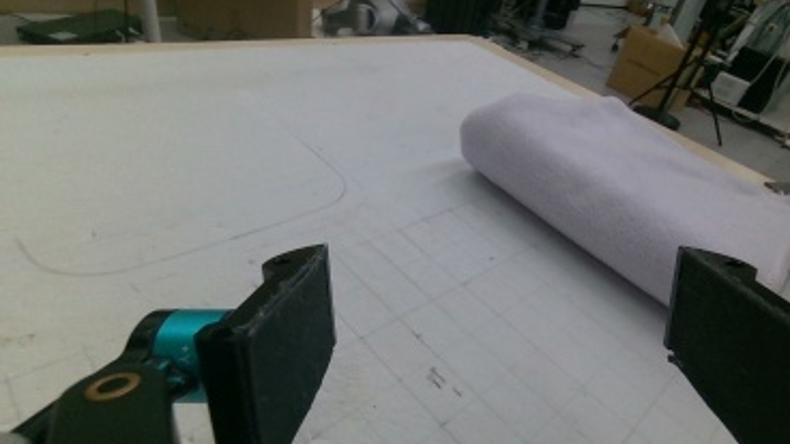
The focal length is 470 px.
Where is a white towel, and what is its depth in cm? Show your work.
Position in the image: (602, 174)
Endpoints: (468, 118), (787, 272)
Size in the image = √((787 − 468)² + (272 − 118)²) = 354 px
Physical size ≈ 18.6 cm
Depth = focal length × physical size ÷ size in the image = 470 × 18.6 ÷ 354 = 24.7 cm
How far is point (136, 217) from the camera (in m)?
0.209
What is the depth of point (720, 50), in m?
2.985
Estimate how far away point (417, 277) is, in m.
0.221
